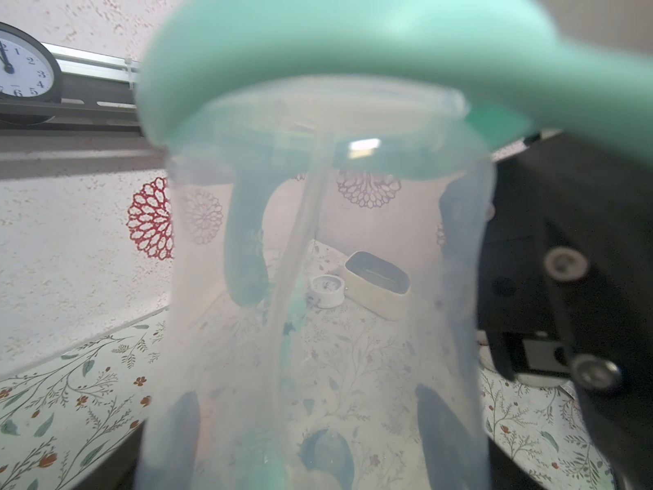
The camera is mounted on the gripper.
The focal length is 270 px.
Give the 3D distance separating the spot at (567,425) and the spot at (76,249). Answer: 0.825 m.
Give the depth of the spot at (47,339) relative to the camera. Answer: 0.439 m.
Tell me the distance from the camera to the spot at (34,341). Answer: 0.426 m.
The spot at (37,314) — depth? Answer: 0.421 m.
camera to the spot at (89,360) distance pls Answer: 0.428 m.
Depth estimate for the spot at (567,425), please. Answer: 0.438 m.
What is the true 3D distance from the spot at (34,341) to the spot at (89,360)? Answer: 0.098 m.
